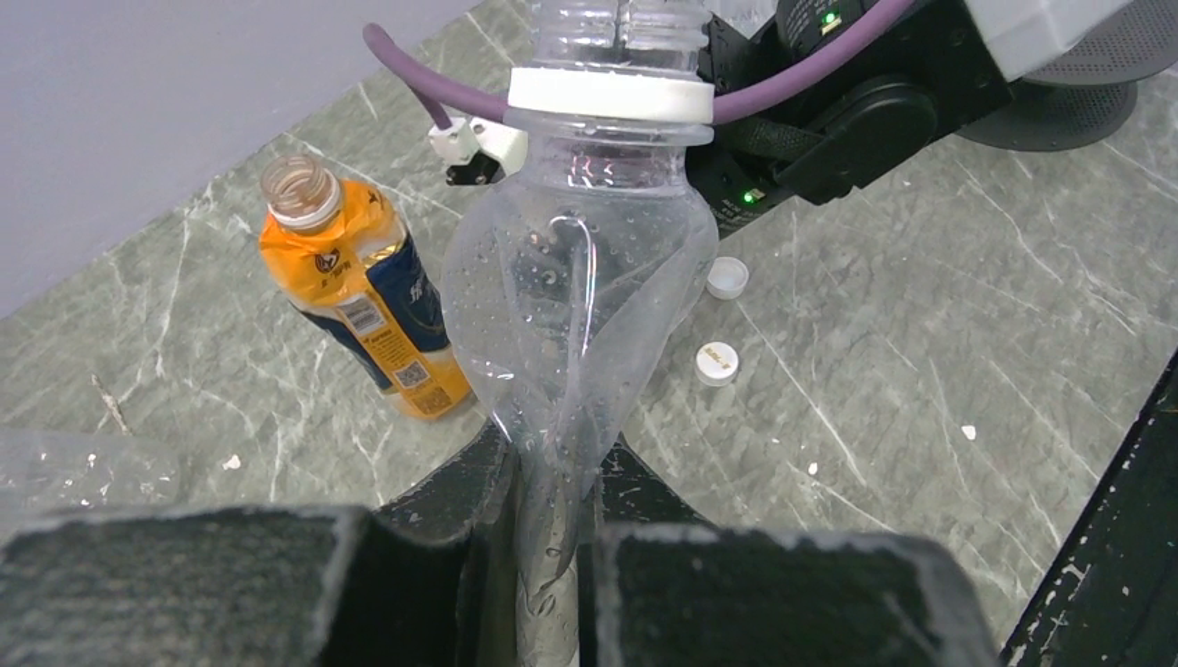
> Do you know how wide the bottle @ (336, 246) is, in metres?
0.063
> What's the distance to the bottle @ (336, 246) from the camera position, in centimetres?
27.6
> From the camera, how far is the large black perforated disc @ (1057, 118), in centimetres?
50.7
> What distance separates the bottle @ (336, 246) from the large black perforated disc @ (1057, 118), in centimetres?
58.6
